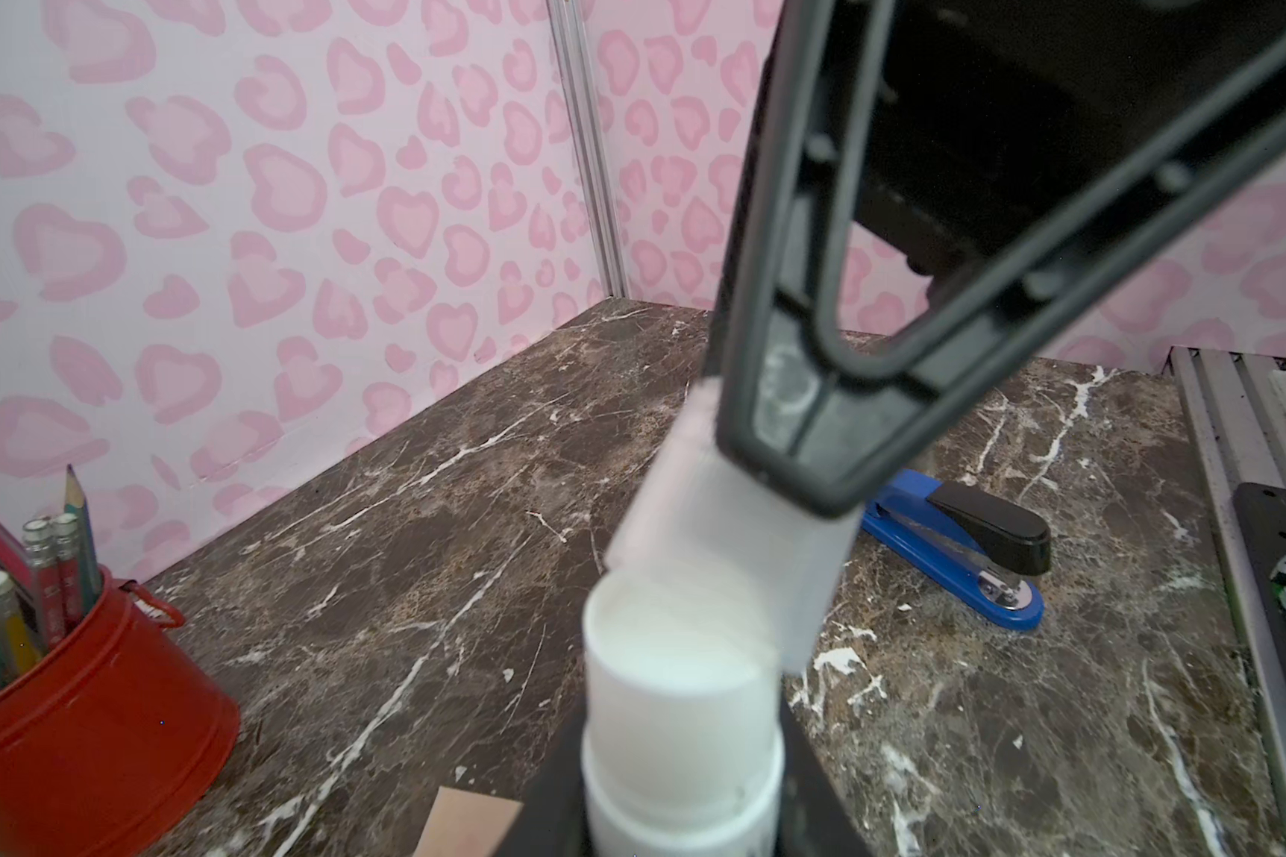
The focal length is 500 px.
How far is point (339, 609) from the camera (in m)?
0.369
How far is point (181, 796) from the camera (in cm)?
26.7
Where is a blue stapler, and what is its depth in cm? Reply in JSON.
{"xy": [978, 544], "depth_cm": 29.5}
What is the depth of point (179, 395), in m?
0.447
